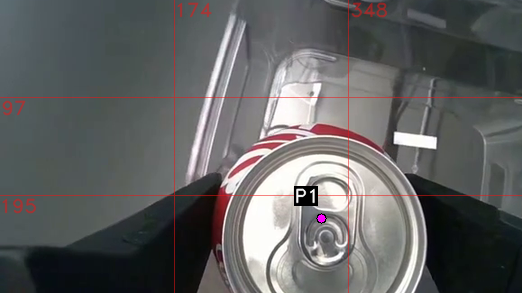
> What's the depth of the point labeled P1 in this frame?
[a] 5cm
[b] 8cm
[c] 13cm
[b] 8cm
